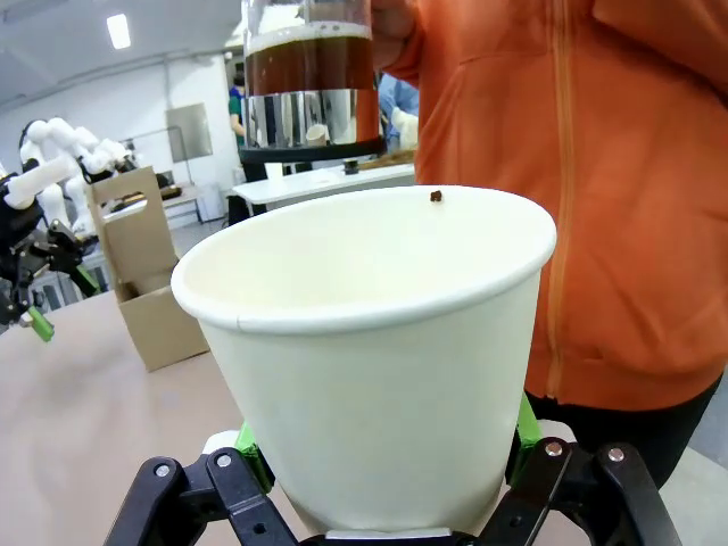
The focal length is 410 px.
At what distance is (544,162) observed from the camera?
0.820 feet

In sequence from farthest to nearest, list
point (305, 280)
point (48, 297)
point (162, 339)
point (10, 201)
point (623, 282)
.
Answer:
point (48, 297), point (162, 339), point (10, 201), point (623, 282), point (305, 280)

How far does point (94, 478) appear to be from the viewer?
10.96 inches

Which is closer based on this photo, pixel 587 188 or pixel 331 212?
pixel 331 212

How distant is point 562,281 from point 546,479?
0.662 ft

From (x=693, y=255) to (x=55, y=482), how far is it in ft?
1.738

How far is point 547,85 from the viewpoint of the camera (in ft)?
0.756

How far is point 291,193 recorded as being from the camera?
1.517 metres

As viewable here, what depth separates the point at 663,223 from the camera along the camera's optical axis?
20.6cm

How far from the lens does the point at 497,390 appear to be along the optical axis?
7.7 centimetres

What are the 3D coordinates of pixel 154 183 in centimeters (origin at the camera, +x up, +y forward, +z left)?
(12.3, 46.1, 26.0)

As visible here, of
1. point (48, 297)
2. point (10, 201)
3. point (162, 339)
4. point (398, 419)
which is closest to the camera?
point (398, 419)

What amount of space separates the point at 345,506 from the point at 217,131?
6.428 m

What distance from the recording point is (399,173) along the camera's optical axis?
1.675 metres

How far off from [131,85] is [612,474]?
654.4 cm

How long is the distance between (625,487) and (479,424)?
4.0 cm

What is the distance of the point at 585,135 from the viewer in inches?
8.86

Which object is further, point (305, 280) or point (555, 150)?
point (555, 150)

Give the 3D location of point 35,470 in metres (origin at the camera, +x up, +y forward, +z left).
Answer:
(-0.182, 0.280, 0.318)

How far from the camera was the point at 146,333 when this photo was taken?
0.430 m

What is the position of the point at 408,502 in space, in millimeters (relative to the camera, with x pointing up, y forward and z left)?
(-48, 83, -10)

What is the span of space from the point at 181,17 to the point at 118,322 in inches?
172.54

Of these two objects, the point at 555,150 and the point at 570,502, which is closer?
the point at 570,502
